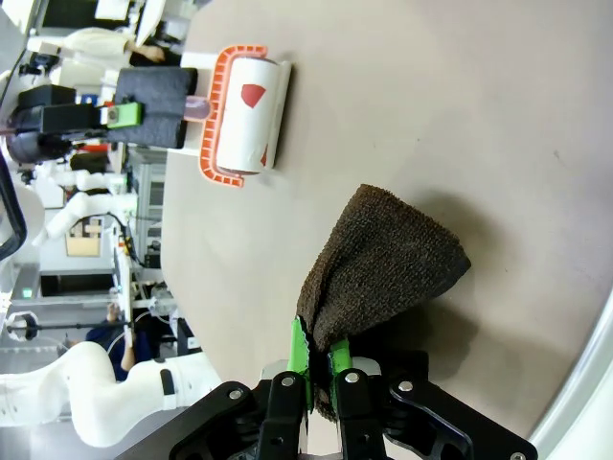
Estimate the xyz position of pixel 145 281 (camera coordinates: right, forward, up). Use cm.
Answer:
(-108.8, 217.5, -29.9)

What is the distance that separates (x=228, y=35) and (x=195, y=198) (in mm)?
266

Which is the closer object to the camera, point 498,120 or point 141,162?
point 498,120

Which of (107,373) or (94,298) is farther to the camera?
(94,298)

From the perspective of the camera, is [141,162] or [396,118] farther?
[141,162]

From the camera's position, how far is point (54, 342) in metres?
3.36

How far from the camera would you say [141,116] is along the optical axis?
0.32 metres

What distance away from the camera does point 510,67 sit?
149 mm

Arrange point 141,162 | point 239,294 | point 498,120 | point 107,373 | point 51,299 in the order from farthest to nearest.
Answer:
1. point 51,299
2. point 141,162
3. point 107,373
4. point 239,294
5. point 498,120

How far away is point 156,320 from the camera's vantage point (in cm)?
225.0

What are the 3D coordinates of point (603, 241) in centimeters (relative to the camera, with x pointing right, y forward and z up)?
(13.3, 11.6, -0.2)

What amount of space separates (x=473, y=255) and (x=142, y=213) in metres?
1.99

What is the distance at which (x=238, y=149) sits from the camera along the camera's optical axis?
30.8 centimetres

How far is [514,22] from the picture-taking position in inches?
5.54

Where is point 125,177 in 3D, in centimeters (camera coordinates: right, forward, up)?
(-123.6, 215.4, 40.2)

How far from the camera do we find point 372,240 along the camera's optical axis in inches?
5.18

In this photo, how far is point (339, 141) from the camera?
264 mm

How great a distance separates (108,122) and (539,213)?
1.247 feet

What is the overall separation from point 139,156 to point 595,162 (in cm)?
232.5

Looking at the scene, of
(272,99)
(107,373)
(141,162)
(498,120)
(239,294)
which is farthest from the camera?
(141,162)

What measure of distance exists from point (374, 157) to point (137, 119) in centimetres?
24.6

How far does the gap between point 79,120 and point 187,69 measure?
123 mm

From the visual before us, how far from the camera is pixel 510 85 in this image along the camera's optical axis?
0.494 feet
